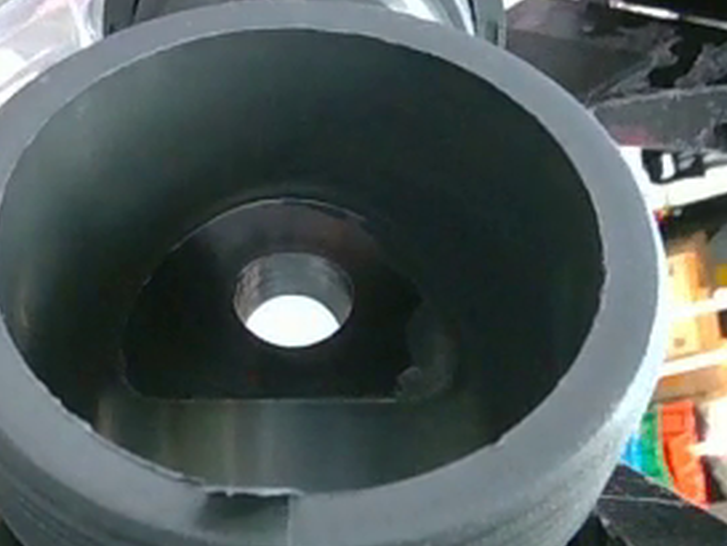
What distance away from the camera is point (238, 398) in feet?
0.401

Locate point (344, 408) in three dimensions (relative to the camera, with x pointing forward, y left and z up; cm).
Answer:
(11.9, 0.2, -1.5)

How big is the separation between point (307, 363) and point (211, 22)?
0.043 metres

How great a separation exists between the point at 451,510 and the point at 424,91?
0.149ft

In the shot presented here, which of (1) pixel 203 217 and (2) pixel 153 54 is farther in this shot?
(1) pixel 203 217

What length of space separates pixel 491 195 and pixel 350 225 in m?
0.021

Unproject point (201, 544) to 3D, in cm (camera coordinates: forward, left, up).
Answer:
(7.1, 1.1, -1.9)

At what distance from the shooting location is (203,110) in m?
0.105

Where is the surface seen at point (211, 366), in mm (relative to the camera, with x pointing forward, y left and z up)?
(123, 18, -11)

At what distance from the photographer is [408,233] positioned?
0.118m

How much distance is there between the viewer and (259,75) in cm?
10.4

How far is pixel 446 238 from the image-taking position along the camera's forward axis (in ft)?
0.376

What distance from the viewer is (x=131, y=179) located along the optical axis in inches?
4.16

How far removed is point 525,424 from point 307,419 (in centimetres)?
4.6

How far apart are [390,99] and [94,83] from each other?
0.097ft

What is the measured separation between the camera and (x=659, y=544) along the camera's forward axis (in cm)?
9.0

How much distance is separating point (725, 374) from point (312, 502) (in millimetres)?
4095

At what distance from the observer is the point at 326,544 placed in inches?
2.81

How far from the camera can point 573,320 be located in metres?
0.093
